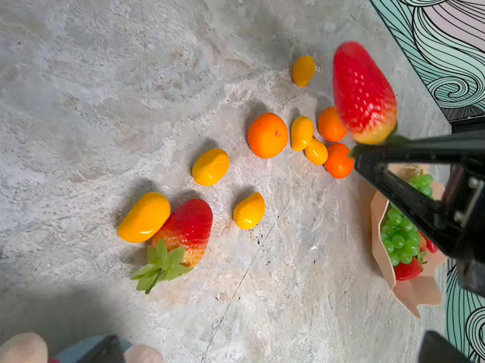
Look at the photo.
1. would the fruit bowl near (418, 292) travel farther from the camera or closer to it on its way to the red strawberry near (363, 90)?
closer
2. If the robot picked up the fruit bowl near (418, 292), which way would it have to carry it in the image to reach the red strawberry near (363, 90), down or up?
up
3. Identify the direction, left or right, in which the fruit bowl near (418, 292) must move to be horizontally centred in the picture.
left
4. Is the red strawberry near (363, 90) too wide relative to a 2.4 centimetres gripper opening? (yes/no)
yes
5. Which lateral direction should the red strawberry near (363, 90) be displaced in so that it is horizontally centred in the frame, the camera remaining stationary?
left
